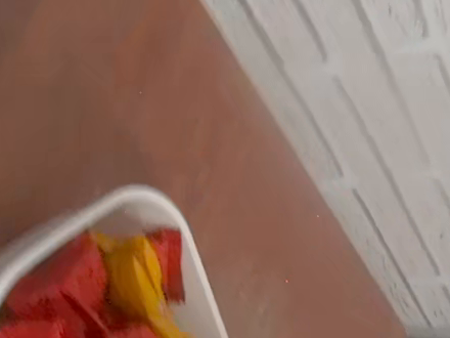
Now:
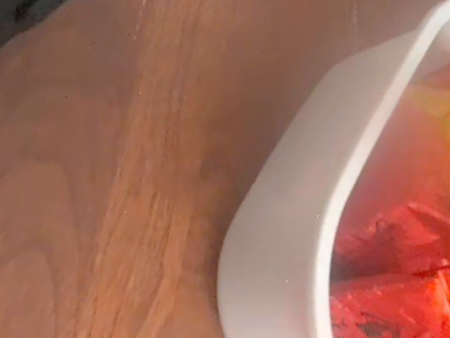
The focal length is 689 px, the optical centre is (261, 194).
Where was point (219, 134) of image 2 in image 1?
out of view
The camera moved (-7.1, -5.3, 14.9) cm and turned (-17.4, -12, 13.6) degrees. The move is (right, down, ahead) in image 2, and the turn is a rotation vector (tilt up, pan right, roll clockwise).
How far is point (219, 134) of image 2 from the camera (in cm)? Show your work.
Same point in image 1: out of view, so can't triangulate
Estimated depth ≈ 25.7 cm
